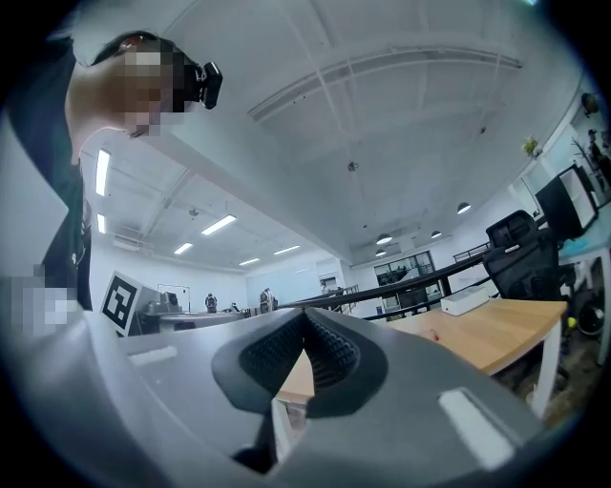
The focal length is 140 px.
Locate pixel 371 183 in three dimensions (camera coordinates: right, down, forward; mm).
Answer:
(1999, -1647, 3898)

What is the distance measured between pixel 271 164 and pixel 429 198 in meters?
6.116

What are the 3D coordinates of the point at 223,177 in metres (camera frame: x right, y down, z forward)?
(-0.837, -0.639, 1.327)

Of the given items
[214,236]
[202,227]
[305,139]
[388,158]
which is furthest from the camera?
[214,236]

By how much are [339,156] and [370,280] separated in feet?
19.738

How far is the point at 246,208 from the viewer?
4.132 meters

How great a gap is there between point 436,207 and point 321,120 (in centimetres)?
627.1

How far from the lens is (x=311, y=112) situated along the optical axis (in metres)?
2.063

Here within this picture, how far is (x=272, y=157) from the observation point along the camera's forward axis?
2.213 meters

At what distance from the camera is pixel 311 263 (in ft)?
21.063

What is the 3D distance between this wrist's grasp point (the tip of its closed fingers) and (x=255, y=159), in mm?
2124

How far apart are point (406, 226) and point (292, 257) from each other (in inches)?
231.15

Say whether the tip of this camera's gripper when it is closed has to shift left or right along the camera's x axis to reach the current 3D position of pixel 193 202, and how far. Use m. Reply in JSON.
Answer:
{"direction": "left", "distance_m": 3.111}

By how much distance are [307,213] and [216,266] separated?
5.563 meters

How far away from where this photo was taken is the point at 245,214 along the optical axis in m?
4.360

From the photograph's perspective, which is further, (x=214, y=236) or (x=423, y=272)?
(x=423, y=272)

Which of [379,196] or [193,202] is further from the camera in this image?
[379,196]

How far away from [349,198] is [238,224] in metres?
3.830

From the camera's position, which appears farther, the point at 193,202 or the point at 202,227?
the point at 202,227

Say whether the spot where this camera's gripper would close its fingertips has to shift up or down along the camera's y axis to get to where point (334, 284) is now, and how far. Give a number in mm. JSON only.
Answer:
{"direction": "down", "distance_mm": 1919}

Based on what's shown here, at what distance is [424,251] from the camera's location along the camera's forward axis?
6.285 m

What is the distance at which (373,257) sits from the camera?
6901 millimetres

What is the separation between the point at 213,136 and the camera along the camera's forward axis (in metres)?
1.159

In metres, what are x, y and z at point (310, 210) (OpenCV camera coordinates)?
(0.145, -0.653, 3.220)

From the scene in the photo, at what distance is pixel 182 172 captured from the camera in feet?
7.717

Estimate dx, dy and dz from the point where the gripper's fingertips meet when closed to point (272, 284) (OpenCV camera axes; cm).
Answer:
(-143.6, 202.4, 621.0)

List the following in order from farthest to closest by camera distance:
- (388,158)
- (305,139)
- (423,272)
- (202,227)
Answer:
(423,272), (202,227), (388,158), (305,139)
